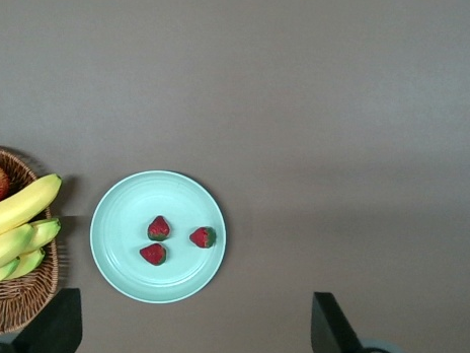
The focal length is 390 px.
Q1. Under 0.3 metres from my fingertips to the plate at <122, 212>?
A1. No

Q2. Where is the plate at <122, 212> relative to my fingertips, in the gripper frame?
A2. 0.140 metres left; 0.045 metres down; 0.422 metres forward

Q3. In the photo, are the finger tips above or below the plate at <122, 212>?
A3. Below

